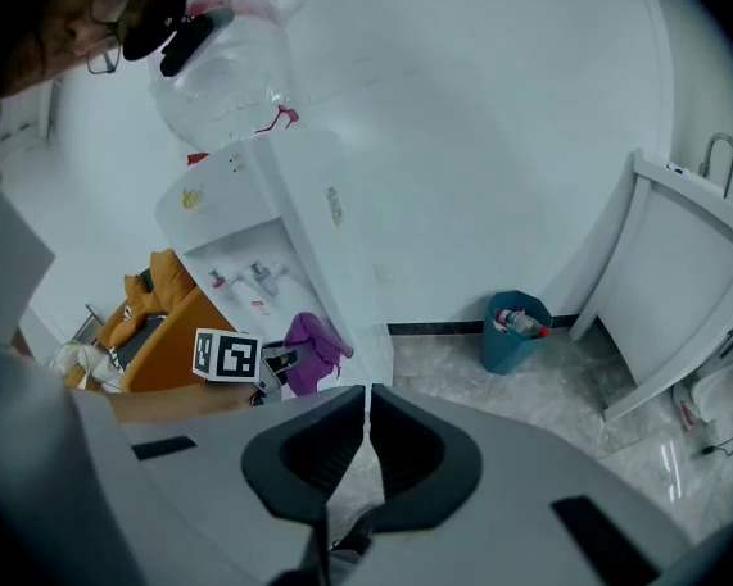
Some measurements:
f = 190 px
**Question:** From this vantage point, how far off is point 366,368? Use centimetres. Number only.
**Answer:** 44.0

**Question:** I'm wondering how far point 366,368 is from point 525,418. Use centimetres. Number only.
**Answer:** 65.8

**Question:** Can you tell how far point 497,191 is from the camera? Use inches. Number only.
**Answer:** 17.1

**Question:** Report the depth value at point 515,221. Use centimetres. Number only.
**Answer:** 47.4

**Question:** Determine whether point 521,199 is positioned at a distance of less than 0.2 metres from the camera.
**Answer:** No

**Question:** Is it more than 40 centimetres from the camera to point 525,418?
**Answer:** Yes

